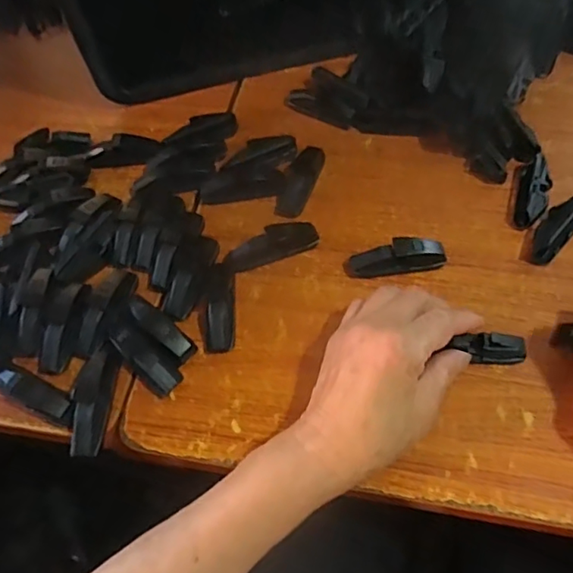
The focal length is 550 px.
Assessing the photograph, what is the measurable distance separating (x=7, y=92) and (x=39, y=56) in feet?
0.210

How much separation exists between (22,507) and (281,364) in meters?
0.504

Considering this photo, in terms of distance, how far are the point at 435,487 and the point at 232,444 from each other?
13.4 cm

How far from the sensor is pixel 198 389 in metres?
0.399

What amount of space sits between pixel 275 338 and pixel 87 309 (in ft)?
0.465

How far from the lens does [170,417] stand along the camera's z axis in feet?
1.281

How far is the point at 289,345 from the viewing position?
0.410 metres

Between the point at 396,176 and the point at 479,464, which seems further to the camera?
the point at 396,176

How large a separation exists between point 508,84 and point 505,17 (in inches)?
3.55

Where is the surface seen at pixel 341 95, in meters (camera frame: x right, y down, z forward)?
(0.052, -0.181, 0.514)

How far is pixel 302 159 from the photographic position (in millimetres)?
475

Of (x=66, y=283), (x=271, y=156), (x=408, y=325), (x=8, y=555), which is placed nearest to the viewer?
(x=408, y=325)

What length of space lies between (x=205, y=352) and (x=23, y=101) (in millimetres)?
396

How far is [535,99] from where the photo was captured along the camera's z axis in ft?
1.689

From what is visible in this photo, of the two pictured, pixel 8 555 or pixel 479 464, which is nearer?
pixel 479 464

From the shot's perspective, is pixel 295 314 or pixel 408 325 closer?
pixel 408 325

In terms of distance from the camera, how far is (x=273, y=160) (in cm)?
49.8

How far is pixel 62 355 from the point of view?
0.417 meters

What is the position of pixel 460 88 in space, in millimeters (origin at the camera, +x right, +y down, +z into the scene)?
(158, -180, 488)

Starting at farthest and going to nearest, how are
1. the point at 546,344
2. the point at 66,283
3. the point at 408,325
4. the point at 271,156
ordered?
the point at 271,156 > the point at 66,283 > the point at 546,344 > the point at 408,325

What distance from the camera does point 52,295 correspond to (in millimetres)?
433

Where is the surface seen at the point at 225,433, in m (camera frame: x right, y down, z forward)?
(-0.041, 0.100, 0.380)

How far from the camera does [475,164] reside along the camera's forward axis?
1.551 feet
